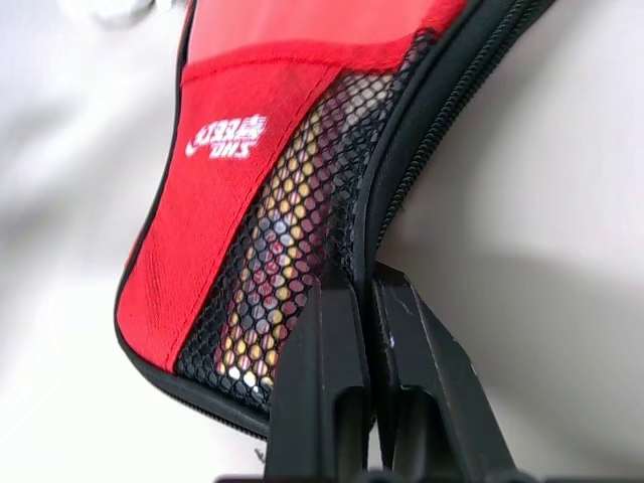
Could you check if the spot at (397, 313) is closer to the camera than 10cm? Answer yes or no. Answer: Yes.
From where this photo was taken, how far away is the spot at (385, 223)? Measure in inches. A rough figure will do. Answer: 4in.
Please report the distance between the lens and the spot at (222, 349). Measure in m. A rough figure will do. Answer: 0.11m.
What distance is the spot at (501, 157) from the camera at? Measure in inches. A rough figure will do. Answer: 4in.
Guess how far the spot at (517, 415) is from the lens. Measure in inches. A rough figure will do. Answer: 4in.
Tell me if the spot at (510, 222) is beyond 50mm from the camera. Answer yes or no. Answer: Yes.
